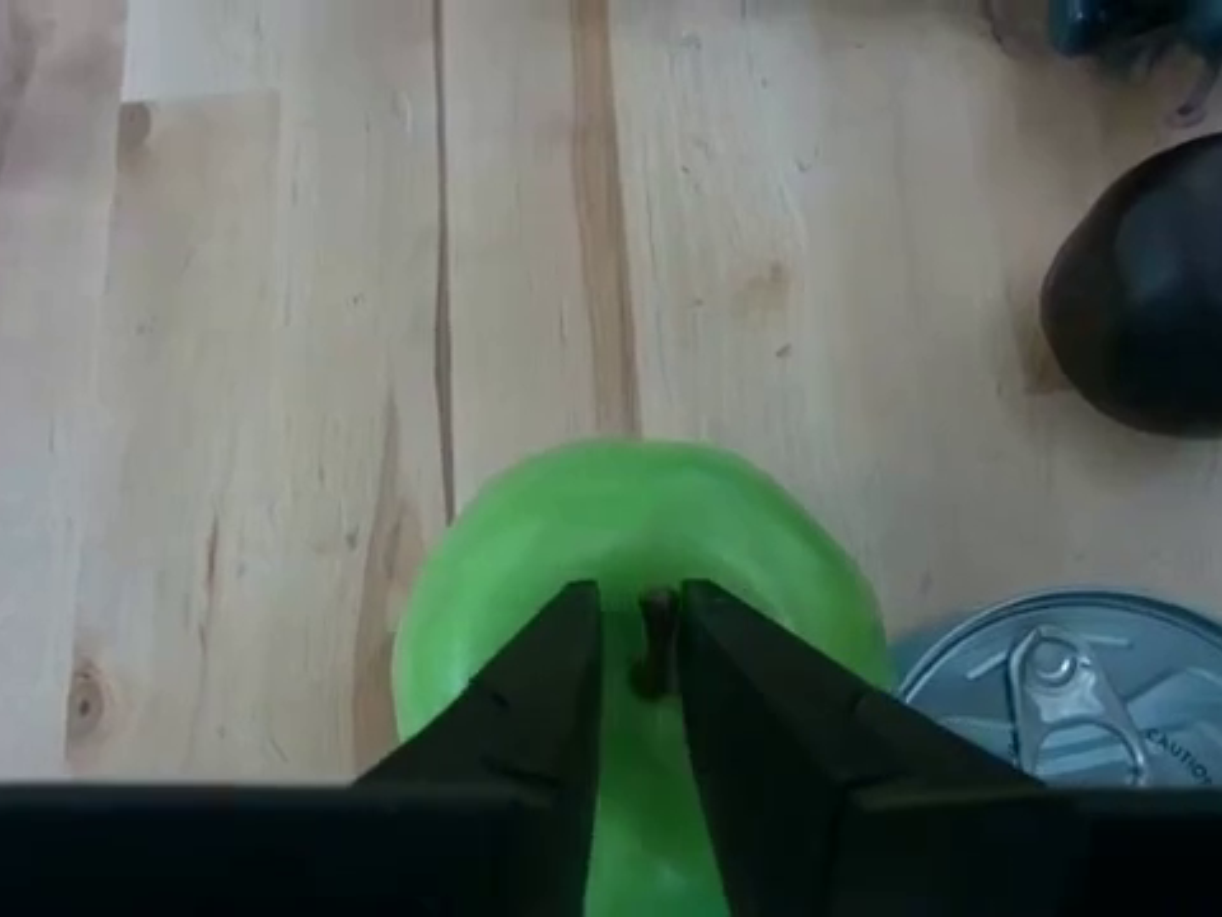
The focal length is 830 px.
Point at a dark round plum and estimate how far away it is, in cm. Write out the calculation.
Pixel: (1218, 281)
Edge pixels: (1206, 136), (1206, 436)
Size in the image = 436 − 136 = 300 px
Physical size ≈ 5.6 cm
Depth = focal length × physical size ÷ size in the image = 830 × 5.6 ÷ 300 = 15.5 cm
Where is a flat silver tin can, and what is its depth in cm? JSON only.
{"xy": [1111, 727], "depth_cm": 13.9}
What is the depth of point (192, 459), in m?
0.19
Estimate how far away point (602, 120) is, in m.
0.21
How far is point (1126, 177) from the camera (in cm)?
15.8
